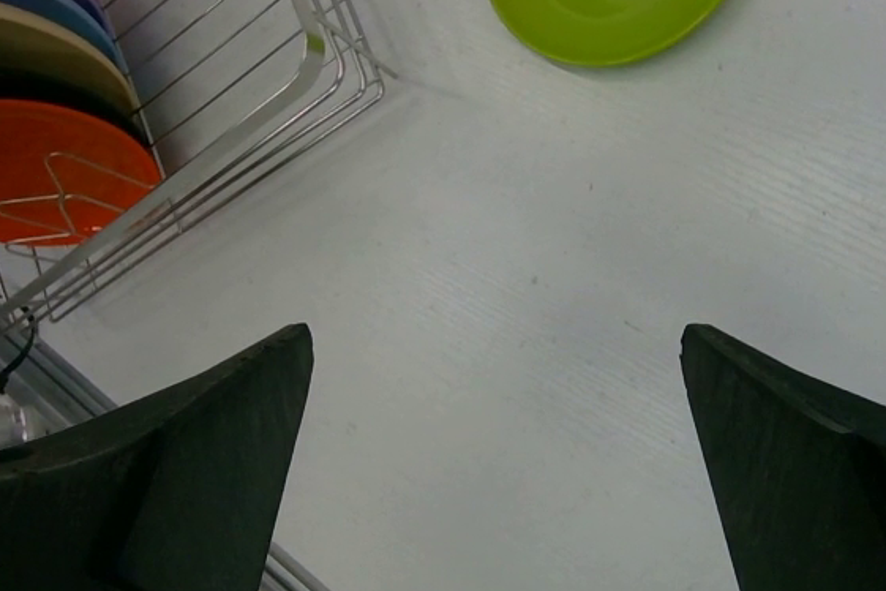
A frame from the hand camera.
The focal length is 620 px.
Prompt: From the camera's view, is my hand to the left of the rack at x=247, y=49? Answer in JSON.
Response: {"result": false}

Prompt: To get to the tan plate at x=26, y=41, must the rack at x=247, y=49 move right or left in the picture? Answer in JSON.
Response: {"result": "left"}

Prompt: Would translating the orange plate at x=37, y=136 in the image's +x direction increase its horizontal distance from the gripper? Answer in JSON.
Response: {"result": false}

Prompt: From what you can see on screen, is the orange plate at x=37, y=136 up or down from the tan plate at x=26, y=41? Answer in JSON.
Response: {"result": "down"}

